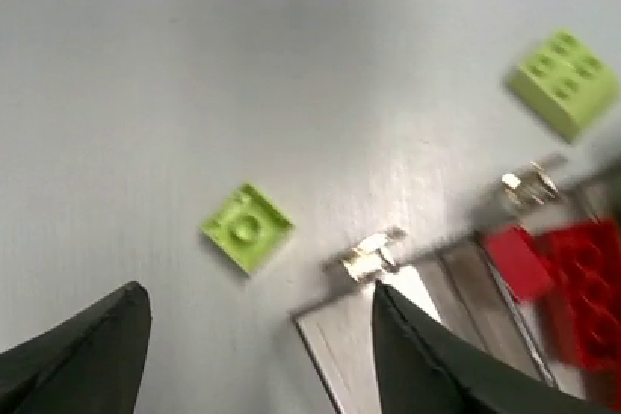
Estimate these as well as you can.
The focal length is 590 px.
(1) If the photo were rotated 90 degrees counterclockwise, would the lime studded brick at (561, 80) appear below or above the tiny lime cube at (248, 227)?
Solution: above
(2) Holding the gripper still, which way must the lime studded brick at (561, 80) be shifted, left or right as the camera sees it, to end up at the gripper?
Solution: left
